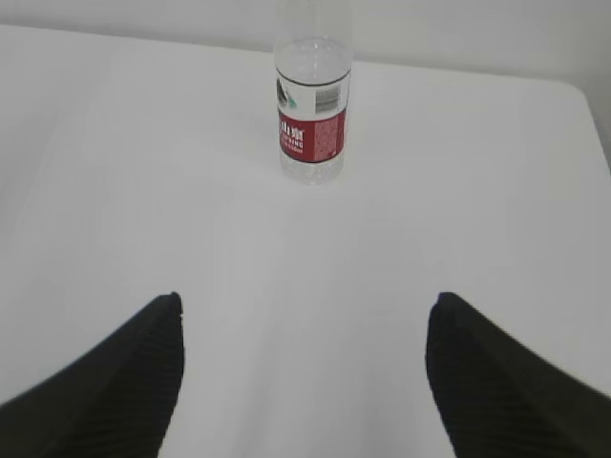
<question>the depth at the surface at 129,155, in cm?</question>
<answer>47.8 centimetres</answer>
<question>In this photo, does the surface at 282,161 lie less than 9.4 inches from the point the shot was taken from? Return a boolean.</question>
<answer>false</answer>
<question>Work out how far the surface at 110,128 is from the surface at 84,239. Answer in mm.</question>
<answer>143 millimetres</answer>
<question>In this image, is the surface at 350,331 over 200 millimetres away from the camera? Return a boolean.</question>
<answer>true</answer>
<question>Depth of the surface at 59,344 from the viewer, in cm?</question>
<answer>35.5 centimetres</answer>
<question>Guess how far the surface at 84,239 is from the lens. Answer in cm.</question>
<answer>41.6 centimetres</answer>
